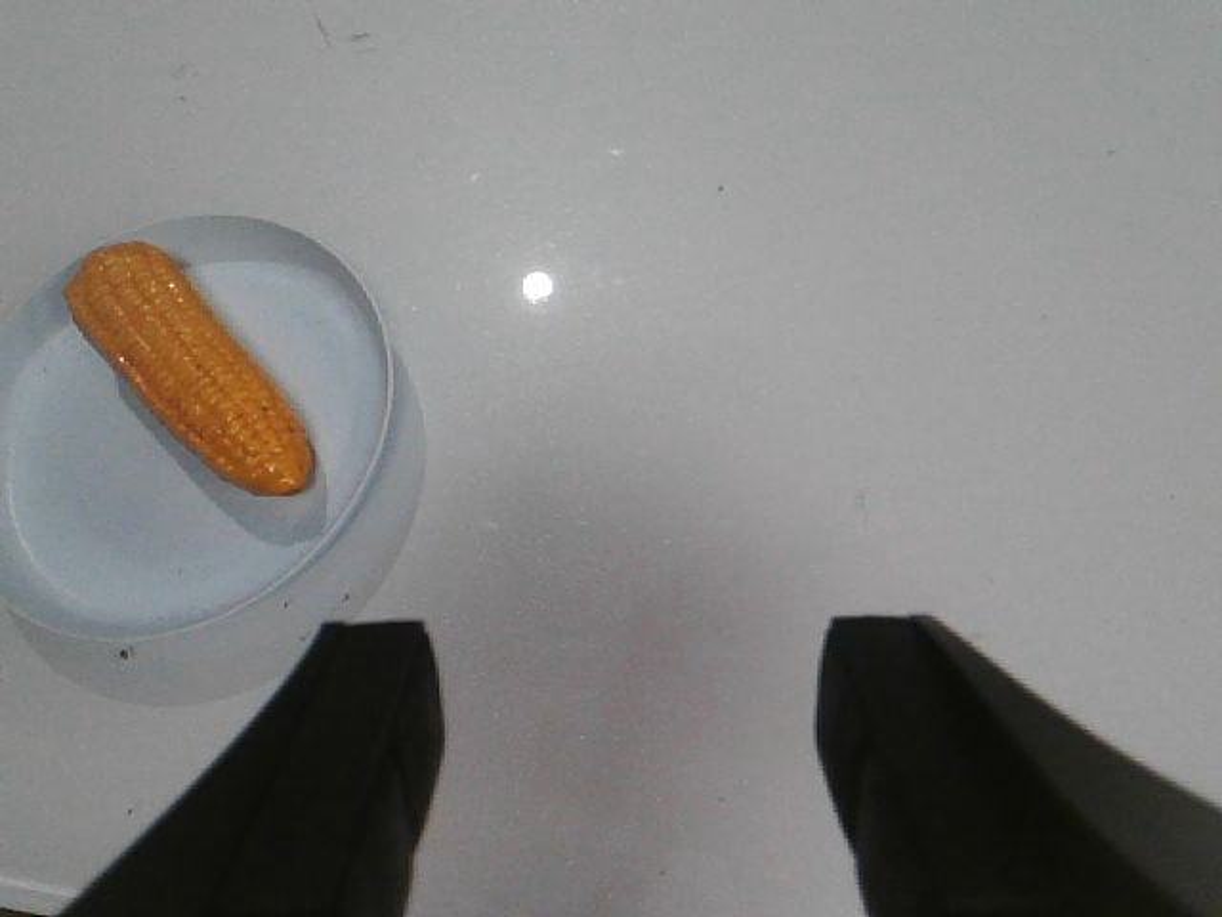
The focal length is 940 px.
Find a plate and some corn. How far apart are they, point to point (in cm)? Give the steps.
Plate: pixel (128, 545), depth ~ 37.7 cm
Corn: pixel (134, 300), depth ~ 36.9 cm
Difference across the image ~ 9.6 cm
Depth difference = 37.7 - 36.9 = 0.8 cm
Straight-line distance = sqrt(difference across the image**2 + depth difference**2) = sqrt(9.6**2 + 0.8**2) = 9.6 cm
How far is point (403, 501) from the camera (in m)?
0.38
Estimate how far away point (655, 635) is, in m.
0.35
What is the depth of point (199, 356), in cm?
36.1
